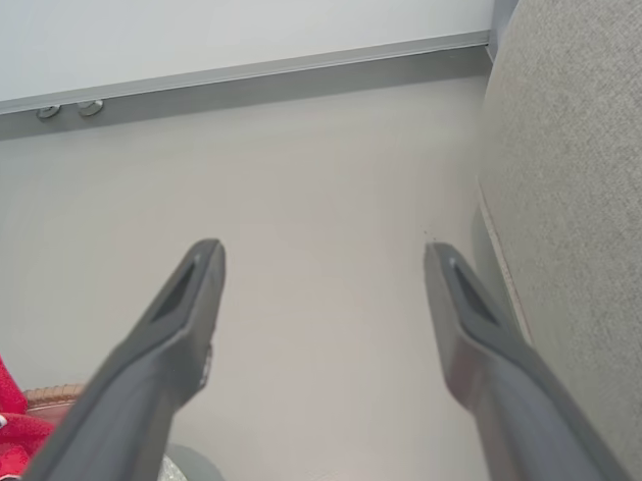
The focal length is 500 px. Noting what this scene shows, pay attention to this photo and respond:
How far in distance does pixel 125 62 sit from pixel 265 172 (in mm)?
239

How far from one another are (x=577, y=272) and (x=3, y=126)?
875mm

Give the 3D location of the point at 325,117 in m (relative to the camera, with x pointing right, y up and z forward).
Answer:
(0.005, 0.176, 0.716)

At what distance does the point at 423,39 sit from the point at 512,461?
2.191ft

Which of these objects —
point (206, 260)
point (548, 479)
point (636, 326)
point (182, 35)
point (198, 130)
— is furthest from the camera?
point (198, 130)

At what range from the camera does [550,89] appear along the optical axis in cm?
28.1

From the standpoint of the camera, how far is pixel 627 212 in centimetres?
21.8

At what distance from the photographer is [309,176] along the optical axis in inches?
25.54

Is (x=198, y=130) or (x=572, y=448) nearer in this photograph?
(x=572, y=448)

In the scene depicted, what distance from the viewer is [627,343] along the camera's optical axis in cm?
21.8

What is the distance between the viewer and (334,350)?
0.50 m

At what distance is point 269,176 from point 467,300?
581mm

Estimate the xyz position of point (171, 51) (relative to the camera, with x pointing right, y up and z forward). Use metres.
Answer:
(-0.195, 0.249, 0.654)

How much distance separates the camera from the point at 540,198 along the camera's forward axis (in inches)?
11.63

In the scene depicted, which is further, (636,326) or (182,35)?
(182,35)

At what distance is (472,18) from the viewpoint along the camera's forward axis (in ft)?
2.09

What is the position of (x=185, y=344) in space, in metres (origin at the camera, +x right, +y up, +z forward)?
(-0.023, -0.018, 0.084)

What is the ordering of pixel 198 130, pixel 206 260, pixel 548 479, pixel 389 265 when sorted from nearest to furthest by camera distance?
pixel 548 479, pixel 206 260, pixel 389 265, pixel 198 130

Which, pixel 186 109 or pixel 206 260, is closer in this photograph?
pixel 206 260

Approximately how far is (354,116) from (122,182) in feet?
1.10

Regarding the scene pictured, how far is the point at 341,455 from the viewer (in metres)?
0.44

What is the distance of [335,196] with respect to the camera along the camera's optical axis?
623 millimetres

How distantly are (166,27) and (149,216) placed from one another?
0.784 feet
